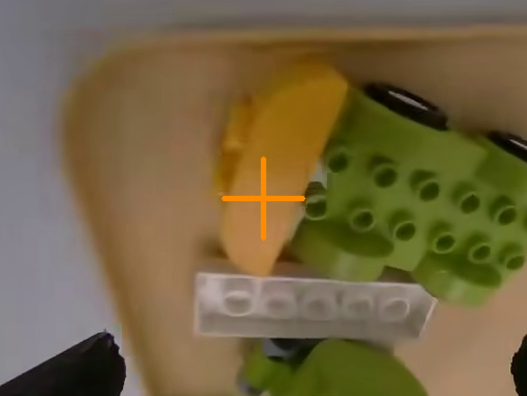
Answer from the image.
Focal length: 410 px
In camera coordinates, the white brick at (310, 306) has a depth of 163mm.
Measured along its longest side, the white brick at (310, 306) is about 98mm.
